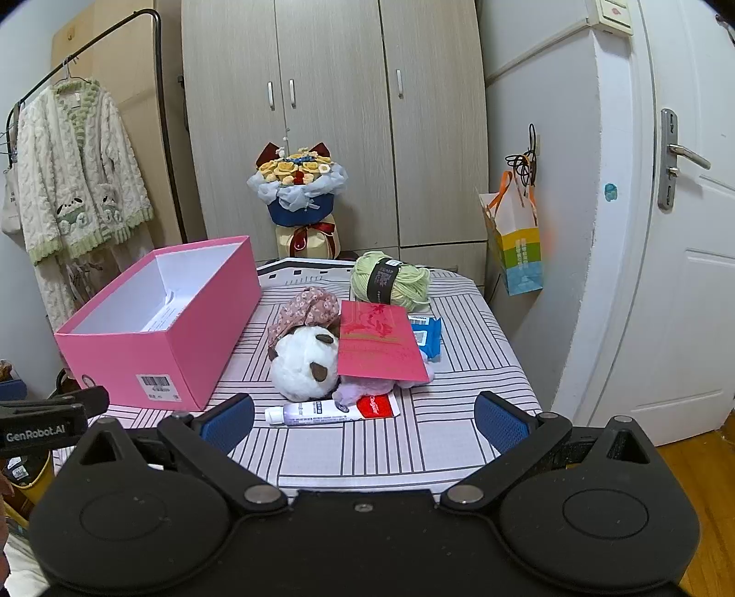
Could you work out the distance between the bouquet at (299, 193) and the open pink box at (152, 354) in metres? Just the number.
0.669

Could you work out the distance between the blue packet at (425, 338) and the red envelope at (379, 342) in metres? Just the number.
0.068

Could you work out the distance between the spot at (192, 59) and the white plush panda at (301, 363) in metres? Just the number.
1.214

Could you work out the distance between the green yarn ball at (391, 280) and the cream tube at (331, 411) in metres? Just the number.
0.224

